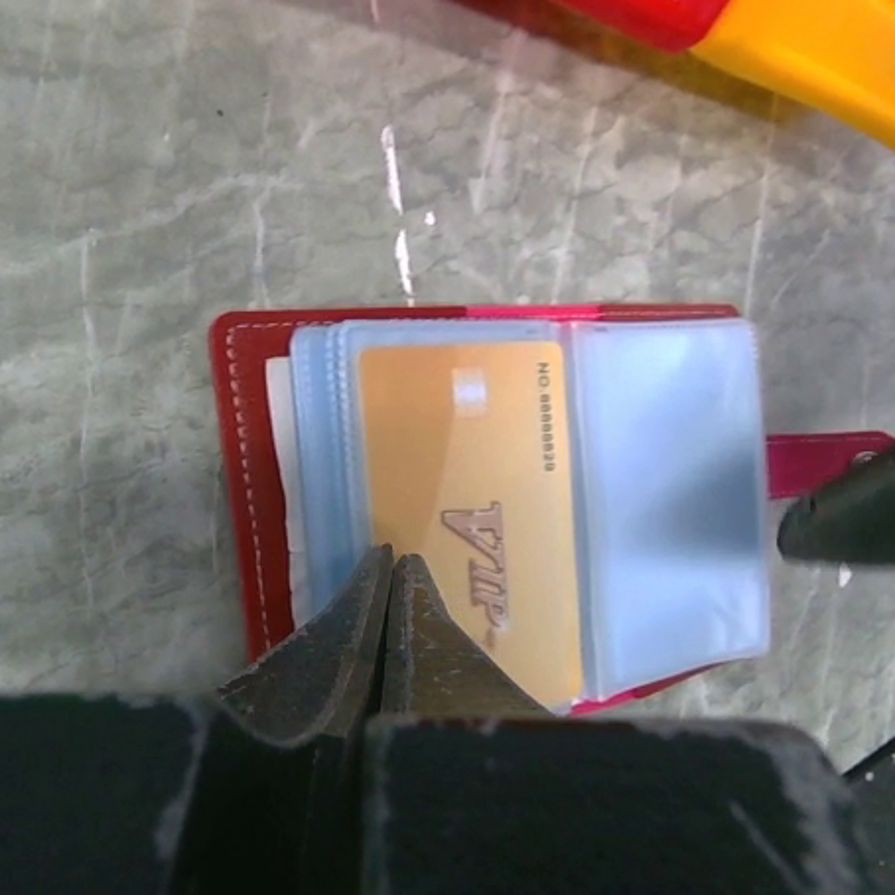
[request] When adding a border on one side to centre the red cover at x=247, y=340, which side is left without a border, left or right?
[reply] right
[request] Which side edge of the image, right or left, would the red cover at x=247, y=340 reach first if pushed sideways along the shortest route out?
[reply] left
